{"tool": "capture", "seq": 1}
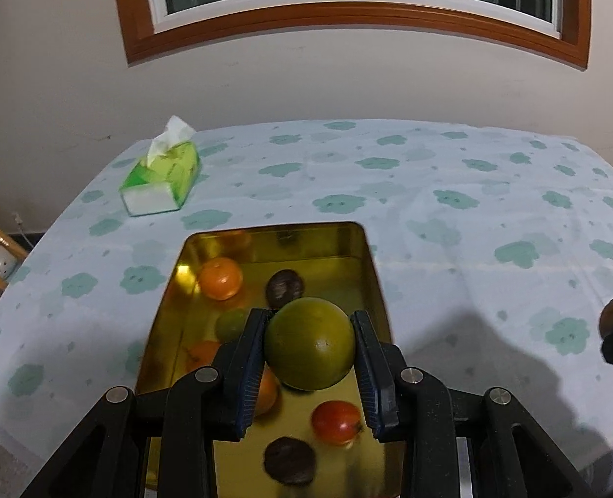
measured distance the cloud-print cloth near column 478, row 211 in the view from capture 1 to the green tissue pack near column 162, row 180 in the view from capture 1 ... 17.3 in.
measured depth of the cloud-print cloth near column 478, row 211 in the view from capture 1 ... 14.1 in.
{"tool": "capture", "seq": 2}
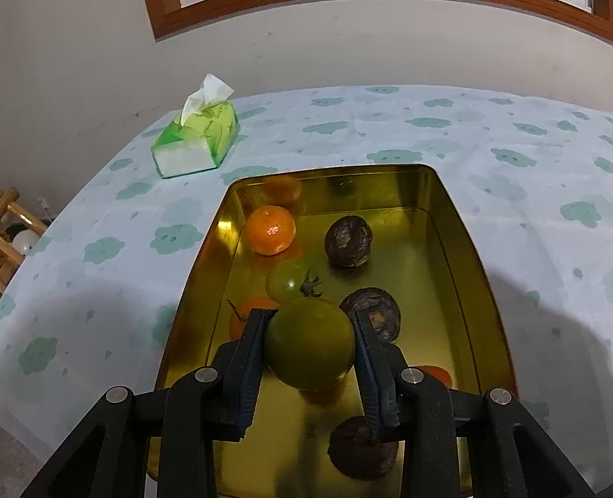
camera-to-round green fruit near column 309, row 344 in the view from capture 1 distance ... 3.8 in.
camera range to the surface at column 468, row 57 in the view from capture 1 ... 25.3 in.
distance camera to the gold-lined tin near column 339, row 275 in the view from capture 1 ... 11.7 in.
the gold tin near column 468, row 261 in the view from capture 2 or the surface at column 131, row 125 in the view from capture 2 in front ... The gold tin near column 468, row 261 in the view from capture 2.
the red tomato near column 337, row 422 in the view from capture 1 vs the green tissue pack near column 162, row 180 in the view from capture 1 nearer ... The red tomato.
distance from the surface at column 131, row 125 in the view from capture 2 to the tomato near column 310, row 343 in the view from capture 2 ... 45.8 in.
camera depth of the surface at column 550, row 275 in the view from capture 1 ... 10.4 in.
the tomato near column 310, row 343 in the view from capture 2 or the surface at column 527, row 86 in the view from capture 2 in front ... The tomato near column 310, row 343 in the view from capture 2.
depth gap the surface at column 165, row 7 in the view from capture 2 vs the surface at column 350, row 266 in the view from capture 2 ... 15.3 in.
